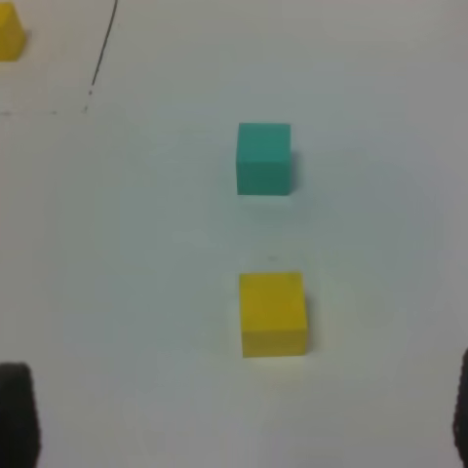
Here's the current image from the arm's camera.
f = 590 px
[request] The yellow block — how wide is it in reality?
[reply] roughly 40 millimetres
[request] How far does the yellow block lie from the point of view of this shot?
[reply] roughly 355 millimetres
